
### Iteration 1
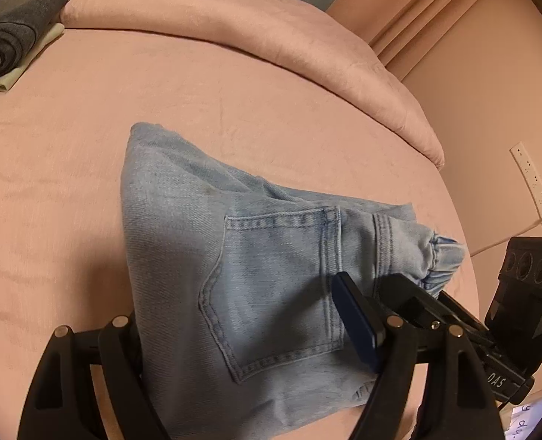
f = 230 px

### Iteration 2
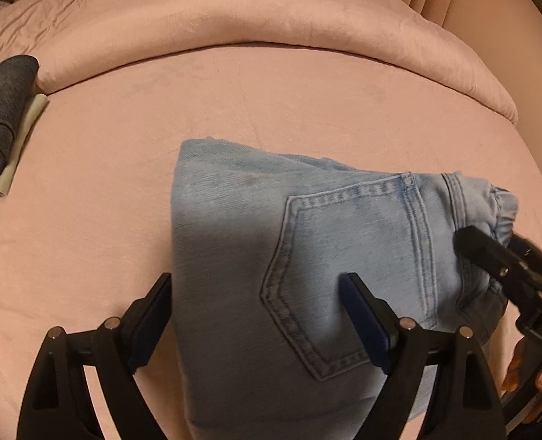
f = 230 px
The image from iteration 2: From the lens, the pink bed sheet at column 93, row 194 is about 13.5 cm away.
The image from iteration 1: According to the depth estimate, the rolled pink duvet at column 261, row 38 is 29.0 cm from the camera.
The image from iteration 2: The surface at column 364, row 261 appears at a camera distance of 10.9 cm.
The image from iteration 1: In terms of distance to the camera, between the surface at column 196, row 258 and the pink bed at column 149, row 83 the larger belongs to the pink bed at column 149, row 83.
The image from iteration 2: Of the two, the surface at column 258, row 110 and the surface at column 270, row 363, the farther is the surface at column 258, row 110.
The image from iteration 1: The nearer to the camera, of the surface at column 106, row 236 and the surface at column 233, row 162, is the surface at column 106, row 236.
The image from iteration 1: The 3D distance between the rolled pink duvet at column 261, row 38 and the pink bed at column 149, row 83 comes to 21.4 cm.
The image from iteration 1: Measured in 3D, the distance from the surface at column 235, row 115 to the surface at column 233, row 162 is 7.1 cm.
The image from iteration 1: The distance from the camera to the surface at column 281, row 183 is 21.6 cm.
